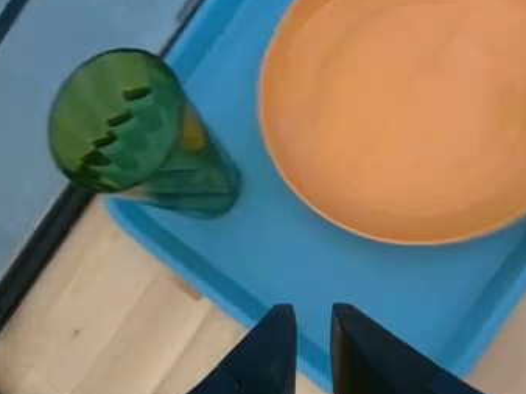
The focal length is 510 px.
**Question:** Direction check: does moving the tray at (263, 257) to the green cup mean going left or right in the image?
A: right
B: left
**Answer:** B

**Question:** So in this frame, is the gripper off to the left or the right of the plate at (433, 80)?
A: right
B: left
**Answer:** B

